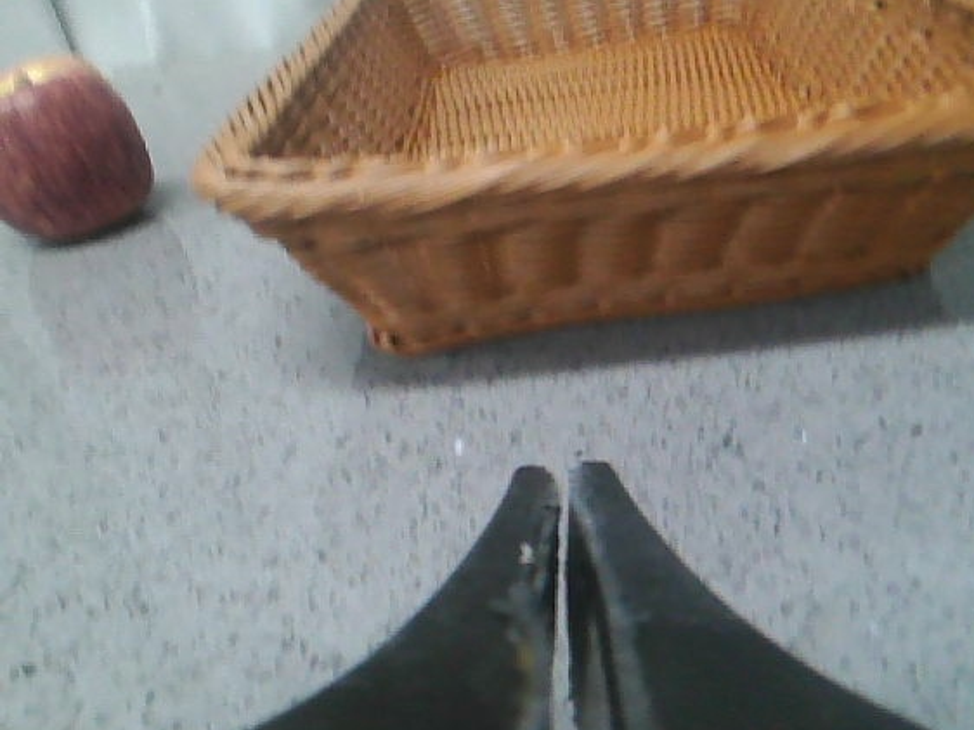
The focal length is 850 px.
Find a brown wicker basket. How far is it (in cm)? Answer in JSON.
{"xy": [659, 203], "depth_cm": 21.1}
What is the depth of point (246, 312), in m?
0.30
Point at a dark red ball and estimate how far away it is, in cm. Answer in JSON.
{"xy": [68, 148], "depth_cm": 33.9}
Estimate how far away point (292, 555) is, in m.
0.20
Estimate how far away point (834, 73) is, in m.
0.35
